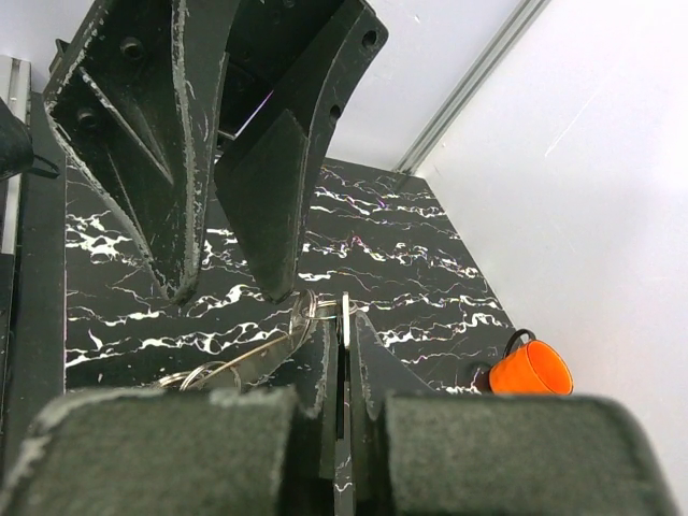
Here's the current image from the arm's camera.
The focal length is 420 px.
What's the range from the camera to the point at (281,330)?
51.3 cm

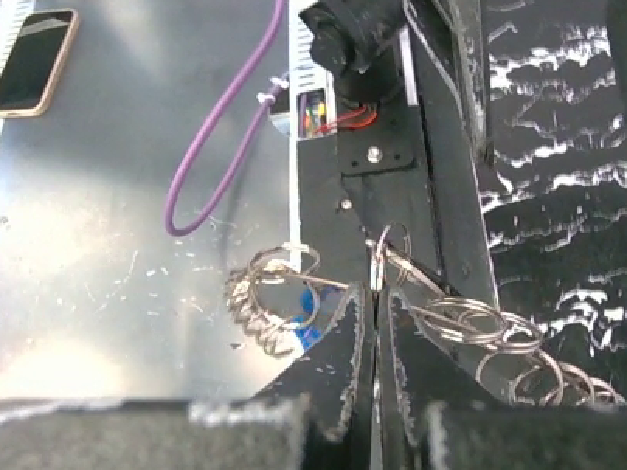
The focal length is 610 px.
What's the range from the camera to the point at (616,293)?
45.5 cm

